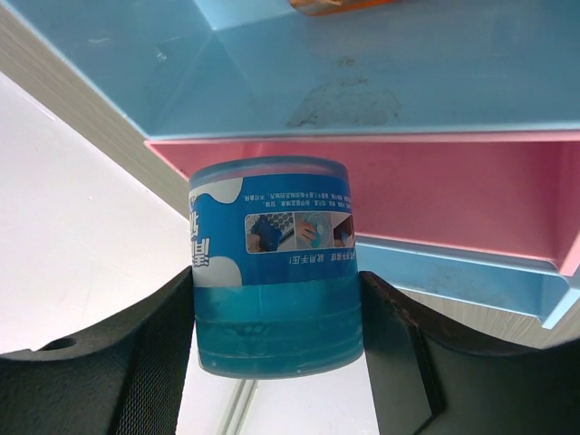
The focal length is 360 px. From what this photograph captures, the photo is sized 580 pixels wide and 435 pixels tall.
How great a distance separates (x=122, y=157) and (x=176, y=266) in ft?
0.628

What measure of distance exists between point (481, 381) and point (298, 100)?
9.9 centimetres

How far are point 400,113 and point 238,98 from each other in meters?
0.066

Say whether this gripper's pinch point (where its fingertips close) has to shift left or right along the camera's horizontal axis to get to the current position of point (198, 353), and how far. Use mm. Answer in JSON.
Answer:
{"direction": "left", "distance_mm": 25}

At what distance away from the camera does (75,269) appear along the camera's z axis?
1.328 feet

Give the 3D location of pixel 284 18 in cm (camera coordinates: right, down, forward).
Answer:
(-0.3, -8.9, 15.6)

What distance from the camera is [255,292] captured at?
0.341 feet

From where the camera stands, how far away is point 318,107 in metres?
0.116

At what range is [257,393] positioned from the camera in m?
0.684

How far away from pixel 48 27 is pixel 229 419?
2.313 ft

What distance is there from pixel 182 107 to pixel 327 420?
61.4 cm

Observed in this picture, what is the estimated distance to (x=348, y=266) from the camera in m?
0.116

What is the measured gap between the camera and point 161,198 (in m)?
0.486

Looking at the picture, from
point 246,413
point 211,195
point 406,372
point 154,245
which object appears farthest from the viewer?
point 246,413

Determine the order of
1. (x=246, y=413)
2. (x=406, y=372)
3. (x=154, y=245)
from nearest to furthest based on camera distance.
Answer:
(x=406, y=372) → (x=154, y=245) → (x=246, y=413)

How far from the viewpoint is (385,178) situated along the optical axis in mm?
180

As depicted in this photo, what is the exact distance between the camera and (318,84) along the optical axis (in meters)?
0.122

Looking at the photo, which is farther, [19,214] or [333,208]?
[19,214]

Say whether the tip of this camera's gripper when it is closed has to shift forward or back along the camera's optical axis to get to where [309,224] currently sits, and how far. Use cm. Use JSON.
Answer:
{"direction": "back", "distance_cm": 4.0}

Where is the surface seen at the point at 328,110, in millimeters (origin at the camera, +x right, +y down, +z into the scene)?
(12, -35, 113)

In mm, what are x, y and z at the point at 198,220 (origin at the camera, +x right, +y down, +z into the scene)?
(-30, 0, 118)

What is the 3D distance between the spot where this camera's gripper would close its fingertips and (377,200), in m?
0.060

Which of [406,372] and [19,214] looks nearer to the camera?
[406,372]

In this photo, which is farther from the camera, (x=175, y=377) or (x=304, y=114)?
(x=304, y=114)

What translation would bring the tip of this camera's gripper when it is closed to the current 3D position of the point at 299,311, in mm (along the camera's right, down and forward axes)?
(6, 8, -46)

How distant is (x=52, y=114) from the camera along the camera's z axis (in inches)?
14.18

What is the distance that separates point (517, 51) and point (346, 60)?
5.1cm
